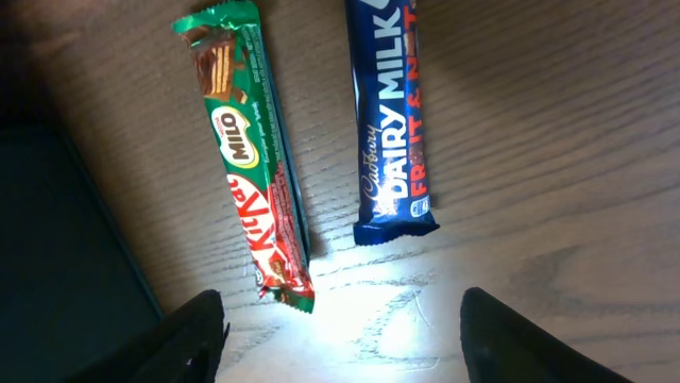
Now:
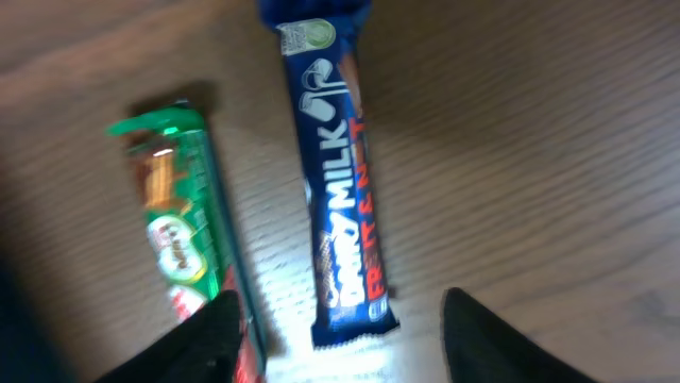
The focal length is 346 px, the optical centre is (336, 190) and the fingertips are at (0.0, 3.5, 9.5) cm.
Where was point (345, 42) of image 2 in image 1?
out of view
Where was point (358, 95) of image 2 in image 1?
out of view
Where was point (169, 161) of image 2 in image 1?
[227, 53]
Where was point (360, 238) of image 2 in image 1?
[407, 132]
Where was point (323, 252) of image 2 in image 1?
[370, 146]
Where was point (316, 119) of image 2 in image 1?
[371, 6]
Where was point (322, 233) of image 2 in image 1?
[370, 127]
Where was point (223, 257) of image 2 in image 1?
[274, 152]
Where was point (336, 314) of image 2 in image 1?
[378, 210]
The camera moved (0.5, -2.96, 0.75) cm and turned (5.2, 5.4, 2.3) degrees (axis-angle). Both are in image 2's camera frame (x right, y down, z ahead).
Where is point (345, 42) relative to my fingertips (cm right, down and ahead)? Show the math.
Match in image 1: out of view, so can't triangulate
Depth ≈ 11.8 cm
Right of the camera = (x − centre x) × depth / focal length = (345 − 336) × 11.8 / 346 = 0.3 cm
Down from the camera = (y − centre y) × depth / focal length = (42 − 190) × 11.8 / 346 = -5.0 cm
Offset = (right, down, depth) − fingertips = (0.3, -5.0, 11.8) − (0.0, 3.5, 9.5) = (0.3, -8.5, 2.3) cm
If I closed now, would that point be between the fingertips? no
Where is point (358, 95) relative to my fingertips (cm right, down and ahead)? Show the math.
Match in image 1: out of view, so can't triangulate
Depth ≈ 12.5 cm
Right of the camera = (x − centre x) × depth / focal length = (358 − 336) × 12.5 / 346 = 0.8 cm
Down from the camera = (y − centre y) × depth / focal length = (95 − 190) × 12.5 / 346 = -3.4 cm
Offset = (right, down, depth) − fingertips = (0.8, -3.4, 12.5) − (0.0, 3.5, 9.5) = (0.8, -6.9, 3.0) cm
If I closed now, would that point be between the fingertips? no
